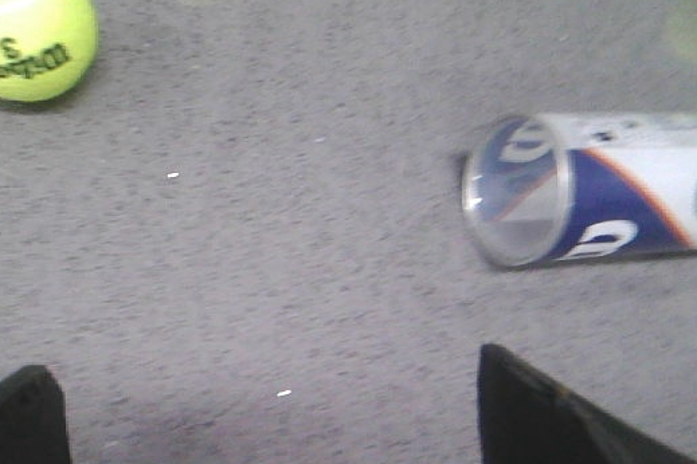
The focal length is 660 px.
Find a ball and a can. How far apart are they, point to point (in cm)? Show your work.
Ball: pixel (18, 22), depth ≈ 28.2 cm
Can: pixel (560, 187), depth ≈ 30.5 cm
Difference across the image ≈ 25.0 cm
Depth difference = 30.5 − 28.2 = 2.3 cm
Distance = √(difference across the image² + depth difference²) = √(25.0² + 2.3²) = 25.1 cm
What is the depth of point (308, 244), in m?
0.330
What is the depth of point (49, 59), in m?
0.294
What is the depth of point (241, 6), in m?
0.400
